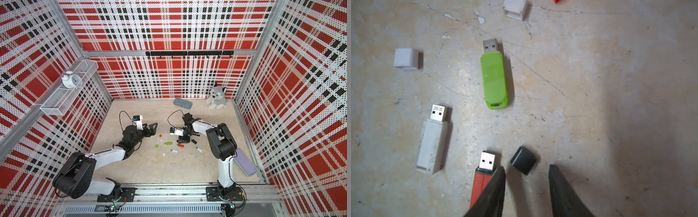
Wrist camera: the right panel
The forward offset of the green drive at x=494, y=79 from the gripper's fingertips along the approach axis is 36 millimeters.
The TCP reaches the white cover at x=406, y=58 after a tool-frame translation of 107 millimeters left, 75 millimeters up and 51 millimeters forward.
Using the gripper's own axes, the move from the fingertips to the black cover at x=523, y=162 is 2 millimeters left, 6 millimeters up and 6 millimeters forward.
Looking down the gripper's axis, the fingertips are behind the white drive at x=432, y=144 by 15 millimeters.
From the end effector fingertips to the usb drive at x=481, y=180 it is 37 millimeters.
